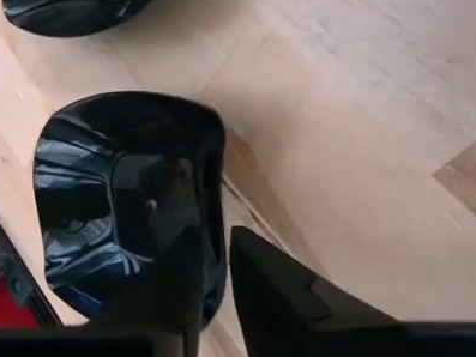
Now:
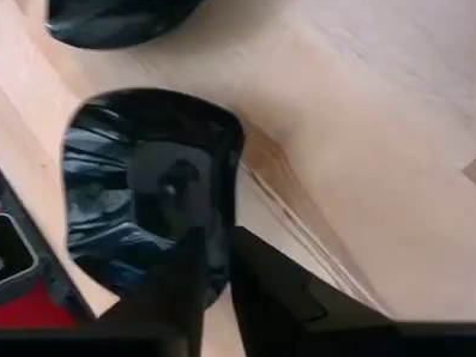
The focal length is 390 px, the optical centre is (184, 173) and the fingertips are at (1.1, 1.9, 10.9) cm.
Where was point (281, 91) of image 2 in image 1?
[250, 87]
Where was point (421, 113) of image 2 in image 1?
[393, 113]
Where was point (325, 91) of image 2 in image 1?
[296, 88]
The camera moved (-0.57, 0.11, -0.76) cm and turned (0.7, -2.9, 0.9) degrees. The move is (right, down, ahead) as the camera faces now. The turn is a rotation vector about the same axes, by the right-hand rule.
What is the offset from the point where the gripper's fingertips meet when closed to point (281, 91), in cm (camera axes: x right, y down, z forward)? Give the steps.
Match in image 1: (250, 87)
Lens distortion: small
Corrected for the turn = (250, 87) rotated by (-0.7, 2.9, -0.9) degrees = (269, 90)
Parallax in x = 269 - 281 = -12 px
Pixels from centre = 269 - 184 = 85 px
Depth = (focal length * move right - pixels from centre * move ahead) / parallax = (390 * (-0.57) - 85 * (-0.76)) / (-12) = (-222.3 - (-64.6)) / (-12) = -157.7 / (-12) = 13.1 cm
Right of the camera = (x - centre x) * depth / focal length = (281 - 184) * 13.1 / 390 = 3.3 cm
Down from the camera = (y - centre y) * depth / focal length = (91 - 173) * 13.1 / 390 = -2.8 cm
From the fingertips = (right, down, depth) - fingertips = (3.3, -2.8, 13.1) - (1.1, 1.9, 10.9) = (2.2, -4.7, 2.2) cm
If I closed now, would that point be between the fingertips? no
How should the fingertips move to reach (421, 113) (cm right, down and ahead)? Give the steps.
Match in image 1: (393, 113)
Lens distortion: small
Corrected for the turn = (393, 113) rotated by (-0.7, 2.9, -0.9) degrees = (418, 113)
Parallax in x = 418 - 421 = -3 px, too small to triangulate
Depth by eye: about 10.2 cm
Right of the camera = (x - centre x) * depth / focal length = (421 - 184) * 10.2 / 390 = 6.2 cm
Down from the camera = (y - centre y) * depth / focal length = (113 - 173) * 10.2 / 390 = -1.6 cm
From the fingertips = (right, down, depth) - fingertips = (6.2, -1.6, 10.2) - (1.1, 1.9, 10.9) = (5.1, -3.5, -0.7) cm
If I closed now, would that point be between the fingertips? no
